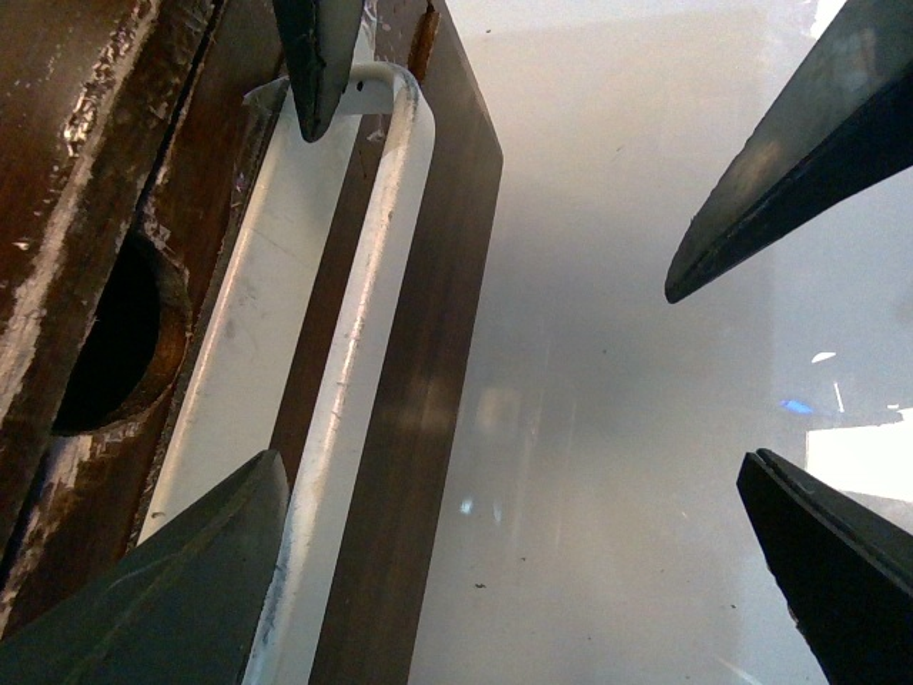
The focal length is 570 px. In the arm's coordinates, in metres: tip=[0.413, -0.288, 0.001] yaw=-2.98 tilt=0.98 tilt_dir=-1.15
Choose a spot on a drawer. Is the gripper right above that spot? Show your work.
Drawer: pixel (79, 156)
Where the gripper would land: (611, 540)
Error right in the image: about -0.063 m
Error up in the image: about 0.046 m
Image right, in the arm's axes = (cos(yaw), sin(yaw)) = (cos(-2.98), sin(-2.98)) = (-0.987, -0.161)
Image up, in the arm's axes = (-sin(yaw), cos(yaw)) = (0.161, -0.987)
Move = error right * image right + error up * image up = -0.063 * (-0.987, -0.161) + 0.046 * (0.161, -0.987) = (0.070, -0.035) m
Target = tip + move = (0.413, -0.288) + (0.070, -0.035) = (0.483, -0.323) m
Length of the move = sqrt(0.070^2 + (-0.035)^2) = 0.078 m
Lined up (within 0.02 m)? 0.078 >= 0.02, so no
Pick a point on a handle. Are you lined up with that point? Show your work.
Handle: pixel (358, 358)
Where the gripper would land: (611, 540)
Error right in the image: about -0.032 m
Error up in the image: about 0.022 m
Image right, in the arm's axes = (cos(yaw), sin(yaw)) = (cos(-2.98), sin(-2.98)) = (-0.987, -0.161)
Image up, in the arm's axes = (-sin(yaw), cos(yaw)) = (0.161, -0.987)
Move = error right * image right + error up * image up = -0.032 * (-0.987, -0.161) + 0.022 * (0.161, -0.987) = (0.035, -0.017) m
Target = tip + move = (0.413, -0.288) + (0.035, -0.017) = (0.448, -0.305) m
Length of the move = sqrt(0.035^2 + (-0.017)^2) = 0.039 m
Lined up (within 0.02 m)? 0.039 >= 0.02, so no
